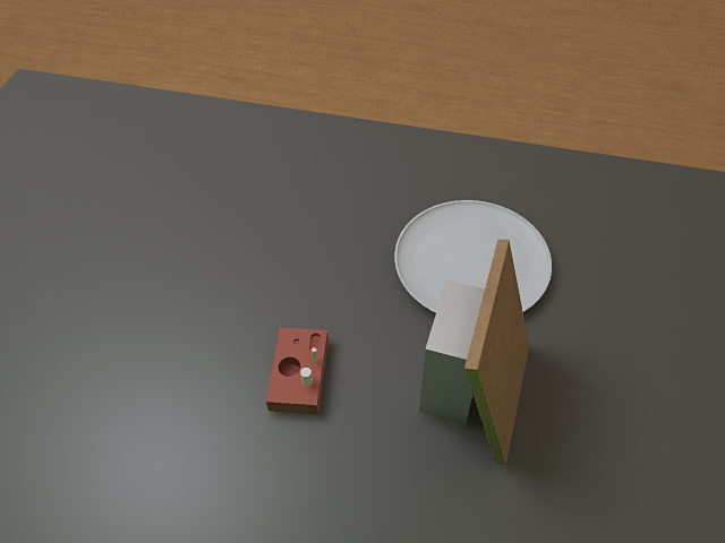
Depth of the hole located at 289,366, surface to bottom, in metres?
around 0.02 m

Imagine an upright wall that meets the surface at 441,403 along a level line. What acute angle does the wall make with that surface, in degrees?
around 0 degrees

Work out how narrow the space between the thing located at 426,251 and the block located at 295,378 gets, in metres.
around 0.13 m

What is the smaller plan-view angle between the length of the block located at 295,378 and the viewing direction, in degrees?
around 6 degrees

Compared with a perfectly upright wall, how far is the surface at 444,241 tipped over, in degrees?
around 90 degrees

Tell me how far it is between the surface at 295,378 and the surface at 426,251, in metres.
around 0.28 m

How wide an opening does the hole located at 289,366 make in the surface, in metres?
around 0.03 m

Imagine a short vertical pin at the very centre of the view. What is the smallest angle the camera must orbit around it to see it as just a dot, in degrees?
around 37 degrees

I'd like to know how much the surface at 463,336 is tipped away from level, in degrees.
around 0 degrees

